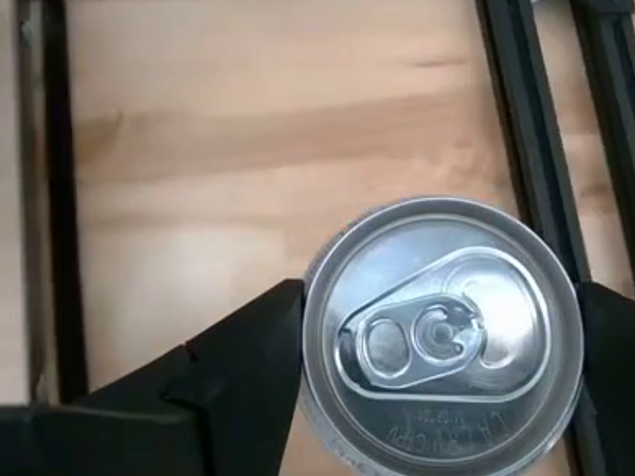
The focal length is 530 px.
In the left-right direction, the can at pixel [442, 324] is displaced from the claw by 1 mm to the left.
